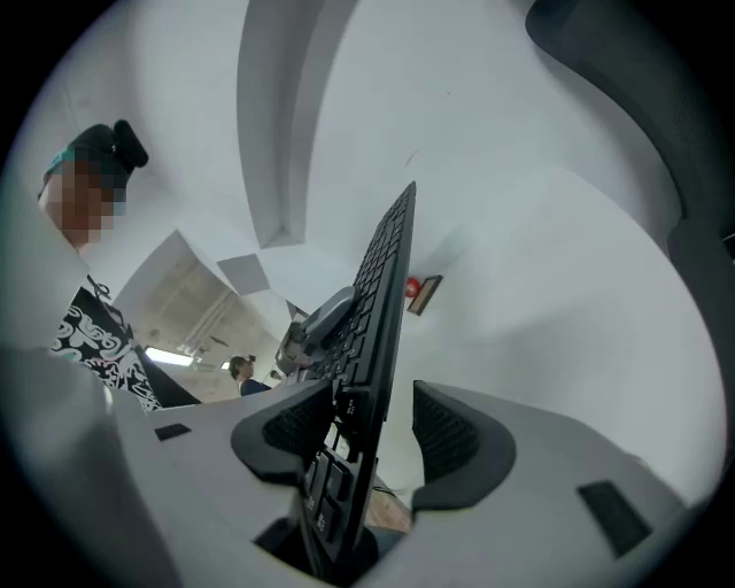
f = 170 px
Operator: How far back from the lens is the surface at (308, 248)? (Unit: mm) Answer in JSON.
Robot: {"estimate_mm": 786}
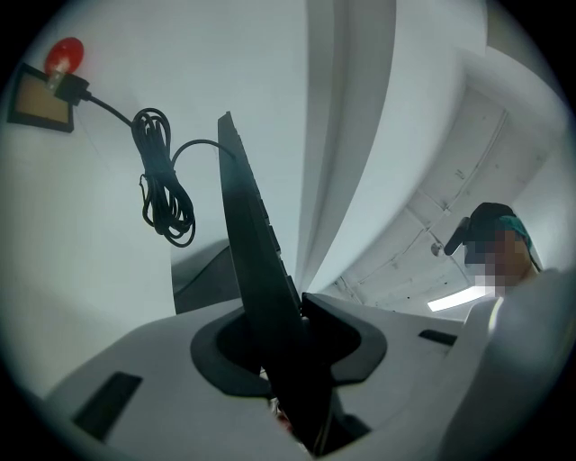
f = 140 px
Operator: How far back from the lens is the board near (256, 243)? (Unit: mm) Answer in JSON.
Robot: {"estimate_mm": 97}
